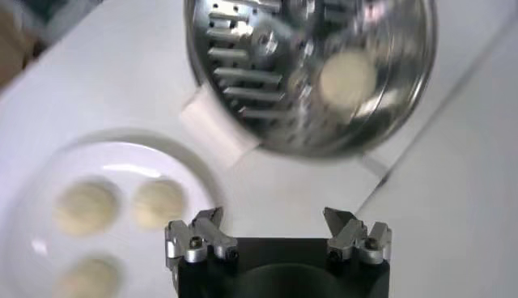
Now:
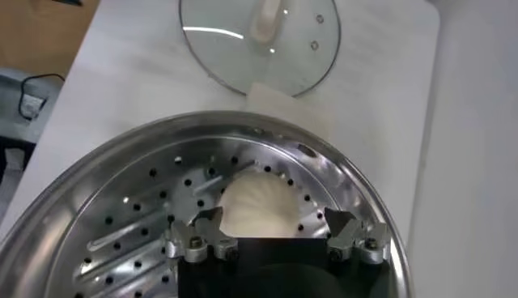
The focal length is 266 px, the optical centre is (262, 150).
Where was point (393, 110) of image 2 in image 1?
[444, 22]
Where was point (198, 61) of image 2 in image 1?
out of view
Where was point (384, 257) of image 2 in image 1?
on the gripper
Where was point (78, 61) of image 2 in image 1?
out of view
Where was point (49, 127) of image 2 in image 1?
out of view
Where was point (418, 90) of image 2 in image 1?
[471, 15]
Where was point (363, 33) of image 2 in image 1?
out of view
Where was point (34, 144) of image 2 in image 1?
out of view
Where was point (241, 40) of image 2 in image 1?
out of view
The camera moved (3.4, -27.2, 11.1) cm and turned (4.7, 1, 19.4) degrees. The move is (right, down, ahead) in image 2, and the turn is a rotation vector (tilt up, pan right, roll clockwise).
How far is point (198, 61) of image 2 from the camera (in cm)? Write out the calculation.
In image 1: out of view, so can't triangulate
Depth ~ 41.8 cm
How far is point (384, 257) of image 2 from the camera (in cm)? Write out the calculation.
In image 1: it moves with the camera, so can't triangulate
Depth ~ 14.9 cm
